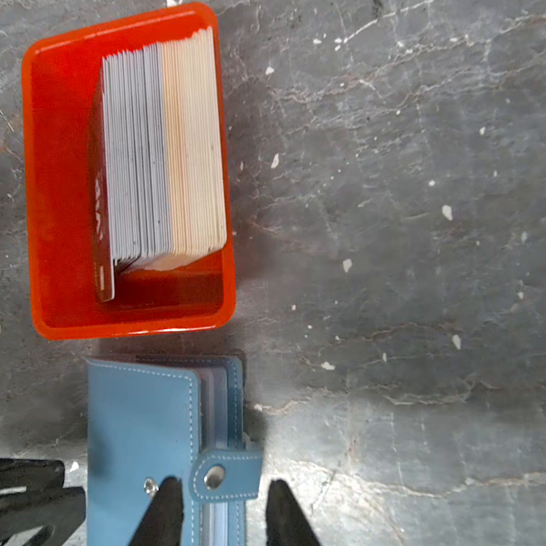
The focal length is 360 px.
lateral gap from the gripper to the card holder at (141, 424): Left by 37 mm.
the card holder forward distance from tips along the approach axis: 63 mm.
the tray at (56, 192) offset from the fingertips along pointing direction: 121 mm.
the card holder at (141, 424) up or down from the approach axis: Down.
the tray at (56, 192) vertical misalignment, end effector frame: Up by 48 mm.
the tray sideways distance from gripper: Left by 82 mm.
